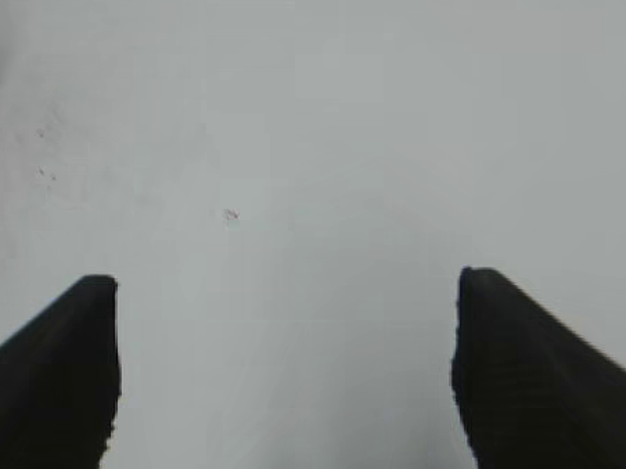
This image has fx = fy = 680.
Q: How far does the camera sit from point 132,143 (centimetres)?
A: 46.2
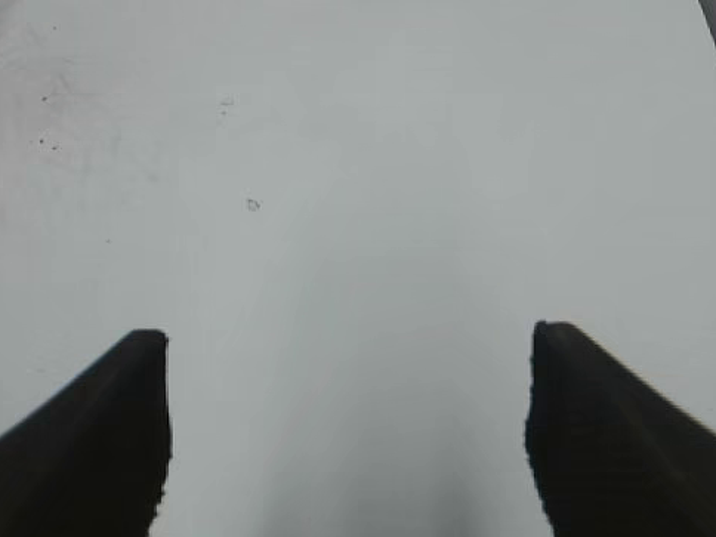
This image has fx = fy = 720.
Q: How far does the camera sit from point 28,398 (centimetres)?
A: 34.1
